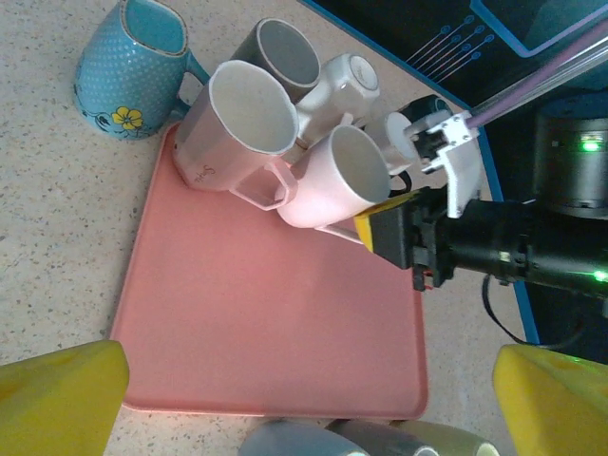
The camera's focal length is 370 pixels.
**From the gripper, is the grey mug at (285, 52) toward the right or left edge of the image?**
Left

**right or left: which way should the tipped white mug at (341, 81) be moved, in this photo, to come into line with the gripper?**
Left

**Seen from the wrist camera, is moving the taller pink mug at (237, 123) toward the tipped white mug at (341, 81) a move to the right or to the left?**
Right

